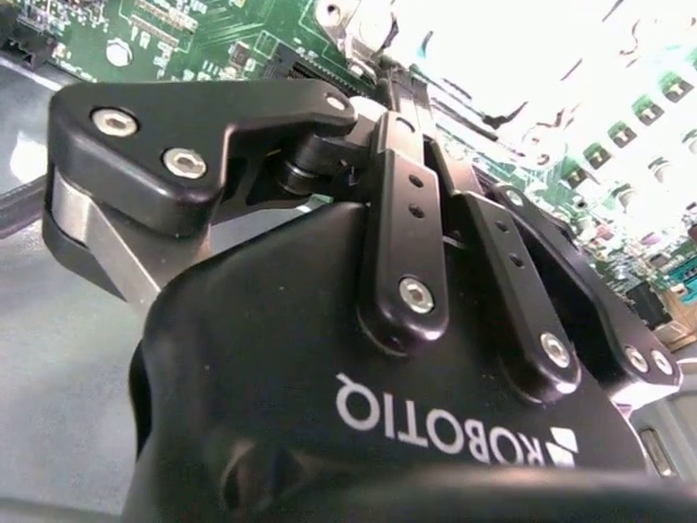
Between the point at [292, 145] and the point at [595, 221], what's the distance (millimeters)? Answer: They're about 148 millimeters apart.
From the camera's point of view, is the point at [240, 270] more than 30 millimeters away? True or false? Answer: true
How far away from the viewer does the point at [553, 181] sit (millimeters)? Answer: Somewhere near 172 millimeters.
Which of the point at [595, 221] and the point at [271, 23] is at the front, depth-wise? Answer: That's the point at [271, 23].
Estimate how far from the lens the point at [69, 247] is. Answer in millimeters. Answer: Somewhere near 80 millimeters.
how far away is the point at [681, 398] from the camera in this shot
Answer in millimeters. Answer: Its depth is about 177 millimeters.
